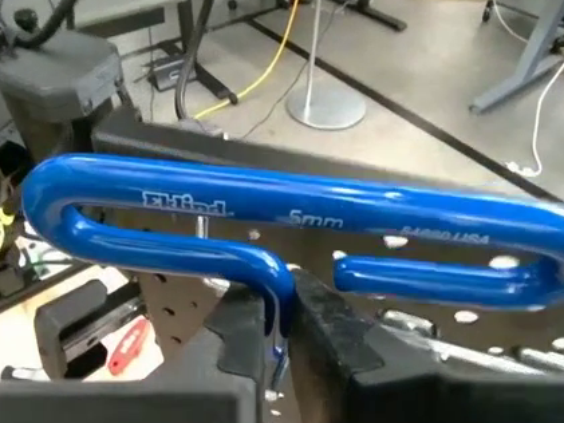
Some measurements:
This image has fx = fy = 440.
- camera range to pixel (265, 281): 0.093 m
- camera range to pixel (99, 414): 0.033 m
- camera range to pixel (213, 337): 0.068 m
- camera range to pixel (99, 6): 0.751 m
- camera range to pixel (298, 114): 2.210 m
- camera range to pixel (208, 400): 0.034 m
